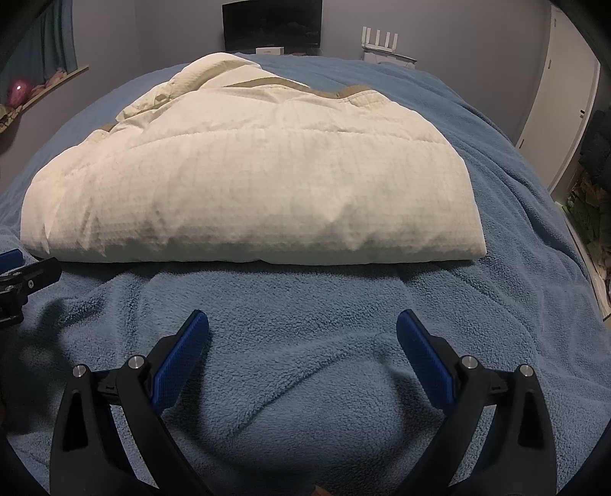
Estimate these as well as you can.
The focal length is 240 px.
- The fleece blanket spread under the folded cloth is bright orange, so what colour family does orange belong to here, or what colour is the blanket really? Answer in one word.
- Blue
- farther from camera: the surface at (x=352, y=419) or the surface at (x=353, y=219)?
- the surface at (x=353, y=219)
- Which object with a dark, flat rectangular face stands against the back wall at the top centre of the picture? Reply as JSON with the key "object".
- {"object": "television or monitor screen"}
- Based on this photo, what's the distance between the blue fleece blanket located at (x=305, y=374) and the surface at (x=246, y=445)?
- 5.9 centimetres
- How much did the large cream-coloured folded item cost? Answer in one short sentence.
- The photo can't show what it cost.
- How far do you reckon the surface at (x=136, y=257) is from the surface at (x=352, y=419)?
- 19.7 centimetres
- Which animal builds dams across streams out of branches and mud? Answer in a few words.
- The beaver
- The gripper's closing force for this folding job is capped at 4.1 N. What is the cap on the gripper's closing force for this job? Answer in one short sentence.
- The closing force is capped at 4.1 N.
